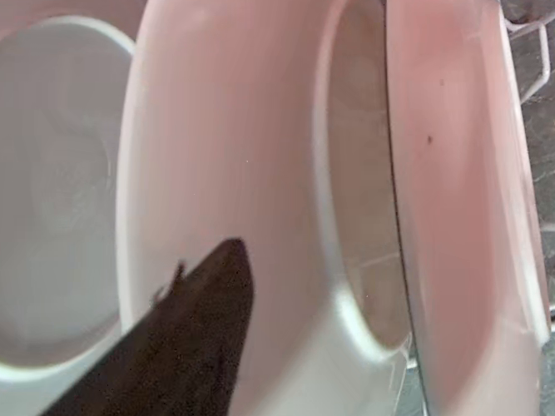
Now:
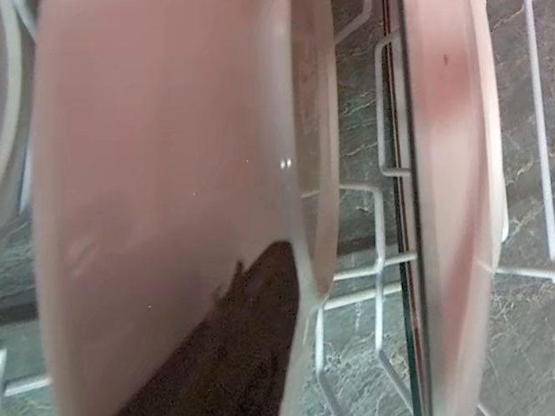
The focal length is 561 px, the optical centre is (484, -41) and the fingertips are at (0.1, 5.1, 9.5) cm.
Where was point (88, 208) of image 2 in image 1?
[161, 251]
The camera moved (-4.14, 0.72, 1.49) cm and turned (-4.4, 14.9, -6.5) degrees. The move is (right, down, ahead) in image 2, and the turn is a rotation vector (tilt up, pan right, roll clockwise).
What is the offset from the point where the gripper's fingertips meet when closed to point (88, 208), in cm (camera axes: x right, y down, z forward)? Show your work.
In image 1: (161, 251)
Lens distortion: small
With the camera's turn undone = (161, 251) rotated by (4.4, -14.9, 6.5) degrees = (-92, 202)
Parallax in x = -92 - 88 = -180 px
Pixels from centre = -92 - 484 = -576 px
Depth = (focal length × move right - pixels from centre × move ahead) / parallax = (561 × (-4.14) - (-576) × 1.49) / (-180) = (-2322.54 - (-858.24)) / (-180) = -1464.3 / (-180) = 8.1 cm
Right of the camera ≈ -5.7 cm
Down from the camera ≈ 3.4 cm
From the fingertips = (right, down, depth) - fingertips = (-5.7, 3.4, 8.1) - (0.1, 5.1, 9.5) = (-5.8, -1.7, -1.4) cm
Between the fingers? no
